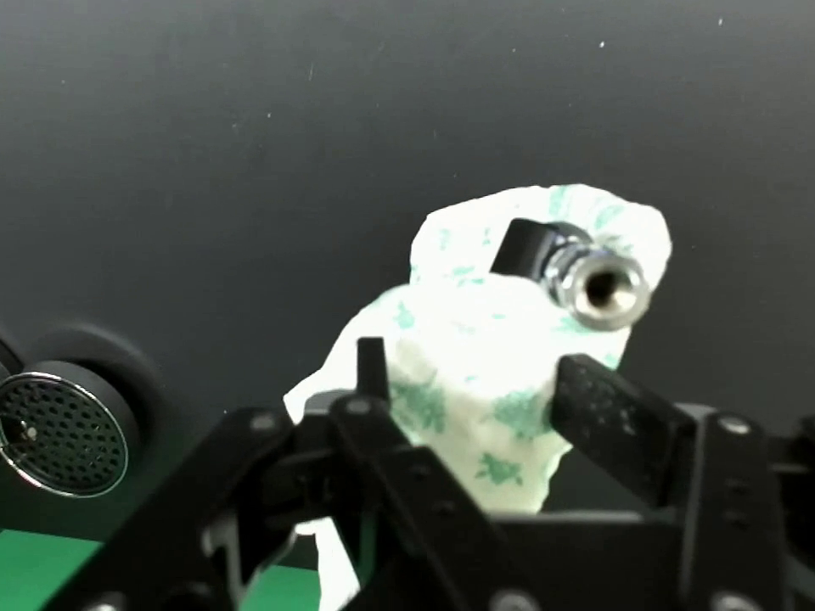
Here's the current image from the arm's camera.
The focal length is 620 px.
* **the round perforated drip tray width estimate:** 3.5 inches.
